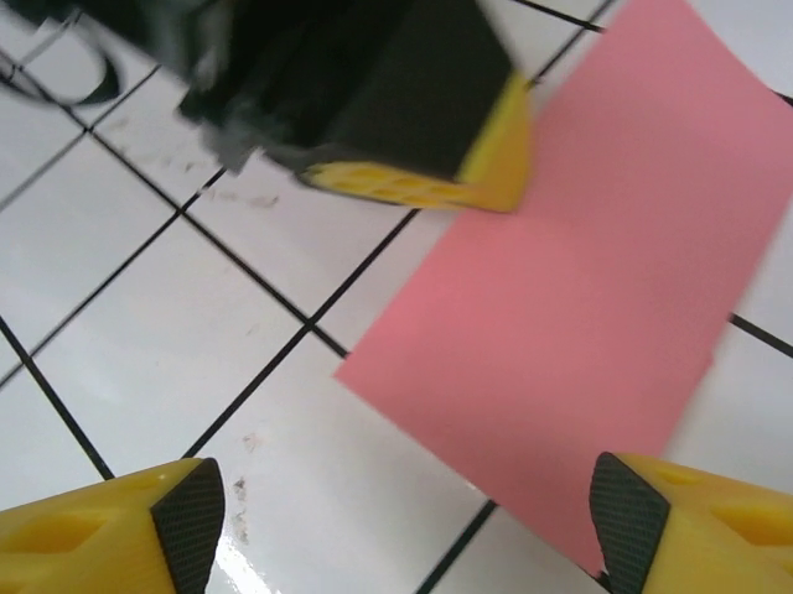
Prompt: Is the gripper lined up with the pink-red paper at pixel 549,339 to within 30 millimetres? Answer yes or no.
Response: No.

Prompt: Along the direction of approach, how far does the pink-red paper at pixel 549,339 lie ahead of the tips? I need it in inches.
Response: Approx. 3.0 inches.

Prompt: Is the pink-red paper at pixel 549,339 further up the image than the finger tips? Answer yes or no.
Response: Yes.

